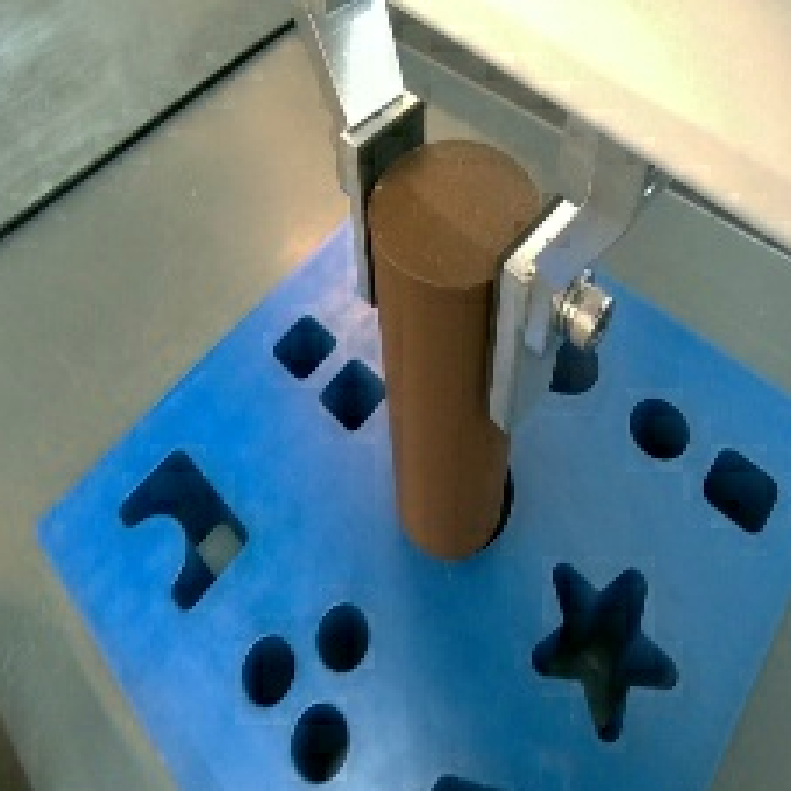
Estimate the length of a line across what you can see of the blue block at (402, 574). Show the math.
True span: about 24.1 cm
Opposite edges: (114, 451), (732, 716)
Apparent span = sqrt((732 - 114)^2 + (716 - 451)^2) = 672 px
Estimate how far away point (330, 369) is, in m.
0.24
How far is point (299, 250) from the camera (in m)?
0.35
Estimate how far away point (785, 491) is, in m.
0.20
